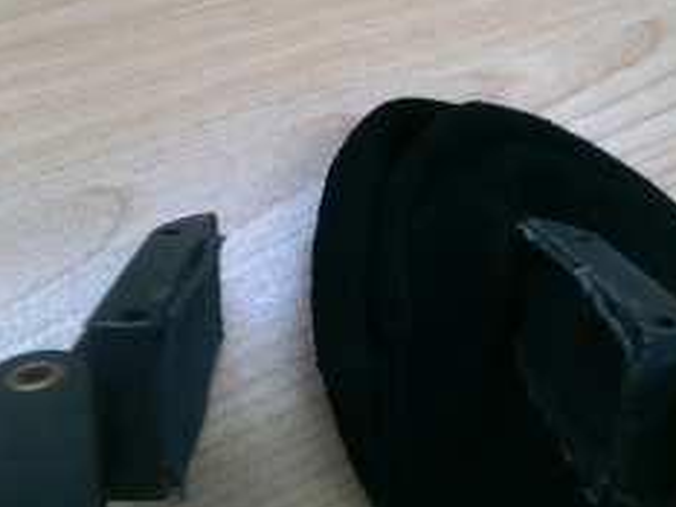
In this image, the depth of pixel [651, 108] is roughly 5.8 in.
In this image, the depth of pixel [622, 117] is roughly 5.7 in.
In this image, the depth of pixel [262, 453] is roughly 4.0 in.
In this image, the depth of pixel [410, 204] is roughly 3.9 in.
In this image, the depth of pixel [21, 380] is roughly 2.5 in.
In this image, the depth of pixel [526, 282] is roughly 3.7 in.
